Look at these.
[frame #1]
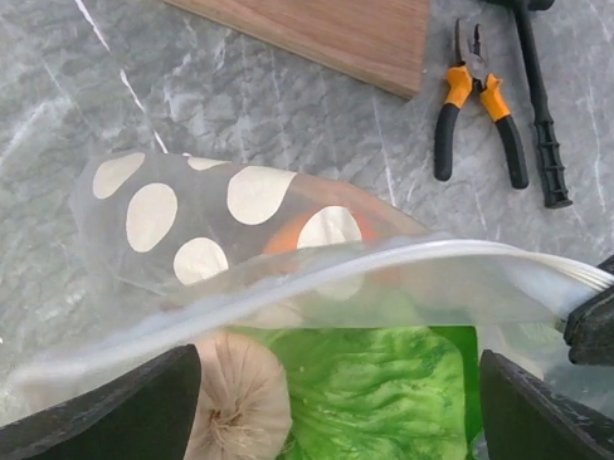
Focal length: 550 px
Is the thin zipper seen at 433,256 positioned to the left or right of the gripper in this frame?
right
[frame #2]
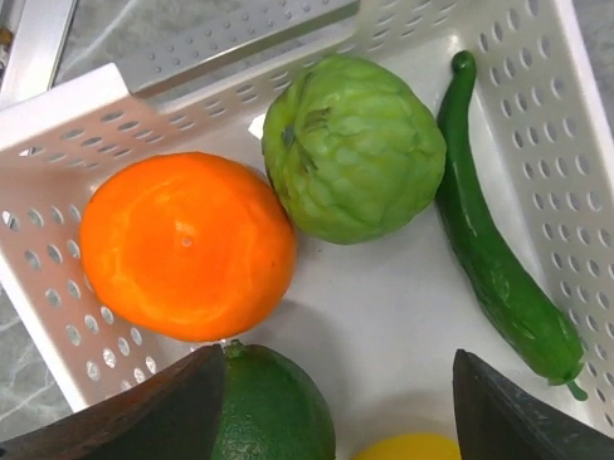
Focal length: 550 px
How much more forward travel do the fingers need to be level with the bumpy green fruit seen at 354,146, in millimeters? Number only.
81
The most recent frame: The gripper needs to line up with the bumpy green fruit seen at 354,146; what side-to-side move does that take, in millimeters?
3 right
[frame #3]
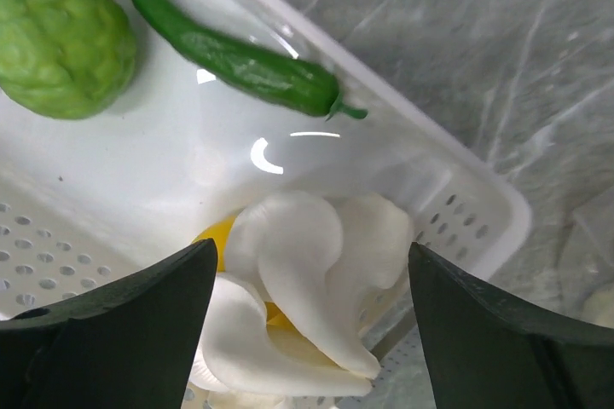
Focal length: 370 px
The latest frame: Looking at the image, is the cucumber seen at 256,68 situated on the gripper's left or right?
left
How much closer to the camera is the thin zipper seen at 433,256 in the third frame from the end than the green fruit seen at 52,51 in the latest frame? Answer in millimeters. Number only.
64
